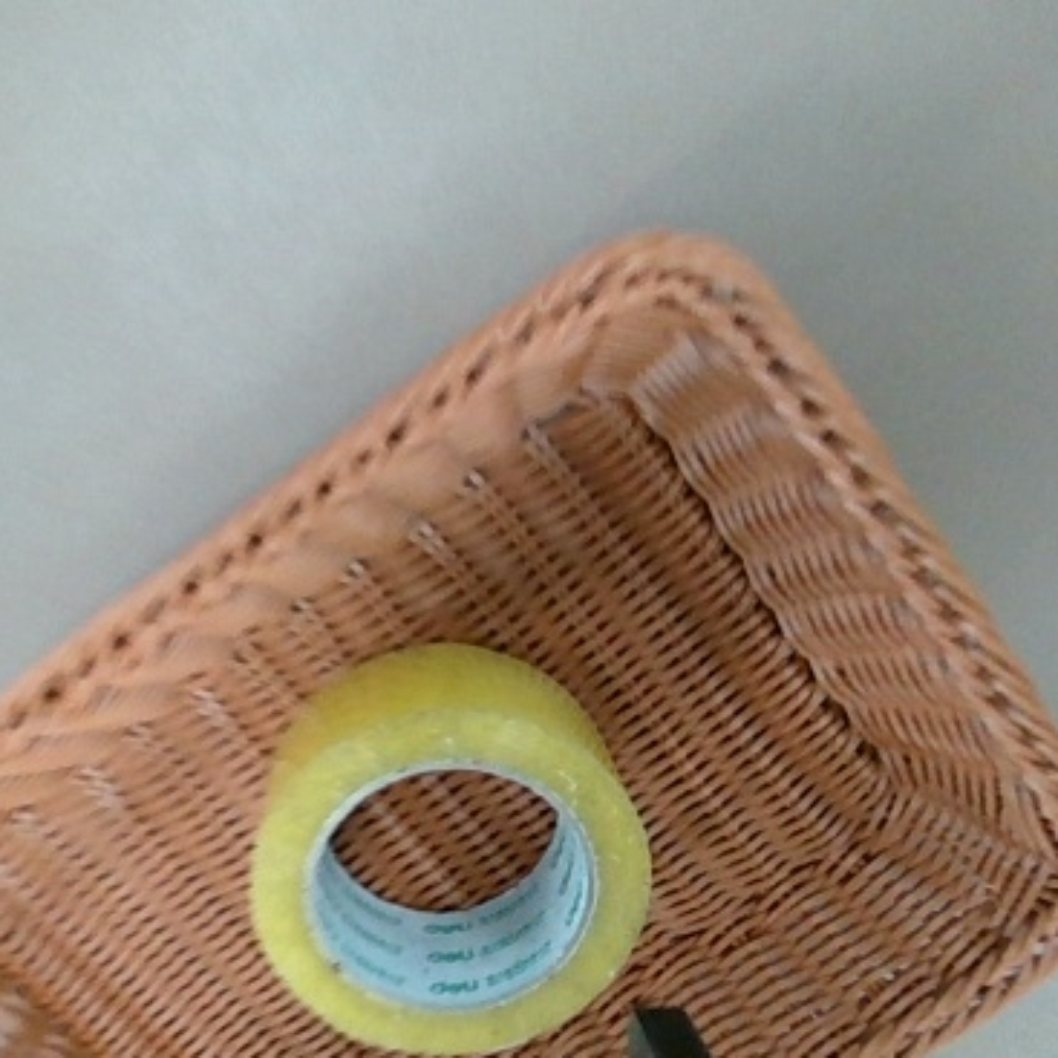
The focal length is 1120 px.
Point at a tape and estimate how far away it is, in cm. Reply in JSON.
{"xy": [422, 710], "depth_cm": 29.8}
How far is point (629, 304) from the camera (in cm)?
26.2
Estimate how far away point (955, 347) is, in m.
0.324
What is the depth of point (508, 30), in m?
0.298
